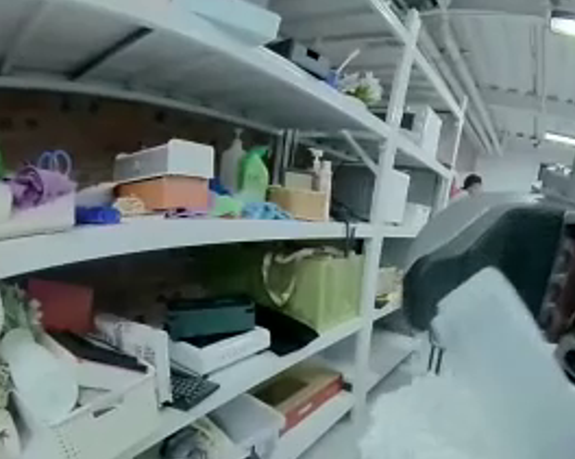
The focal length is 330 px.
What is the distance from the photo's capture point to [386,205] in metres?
1.541

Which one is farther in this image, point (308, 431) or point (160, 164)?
point (308, 431)

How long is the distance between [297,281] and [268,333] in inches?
9.85

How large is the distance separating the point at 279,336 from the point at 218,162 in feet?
2.552

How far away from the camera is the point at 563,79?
271.9 cm

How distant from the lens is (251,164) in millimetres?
1218

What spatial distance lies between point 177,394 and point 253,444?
0.821ft

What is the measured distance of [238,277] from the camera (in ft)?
4.648

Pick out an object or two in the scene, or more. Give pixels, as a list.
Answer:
- lid [491,360]

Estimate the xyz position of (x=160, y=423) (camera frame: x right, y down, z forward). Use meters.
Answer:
(-0.317, 0.396, 0.696)

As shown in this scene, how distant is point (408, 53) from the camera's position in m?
1.370

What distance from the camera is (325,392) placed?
143.3 cm

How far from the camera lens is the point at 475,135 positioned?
14.785 ft

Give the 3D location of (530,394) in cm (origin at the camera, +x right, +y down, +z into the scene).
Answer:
(5.1, 3.4, 5.2)

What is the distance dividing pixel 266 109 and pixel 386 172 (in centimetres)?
53.1

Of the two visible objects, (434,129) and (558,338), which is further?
(434,129)

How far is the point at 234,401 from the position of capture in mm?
1053

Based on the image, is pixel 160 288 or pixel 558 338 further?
pixel 160 288
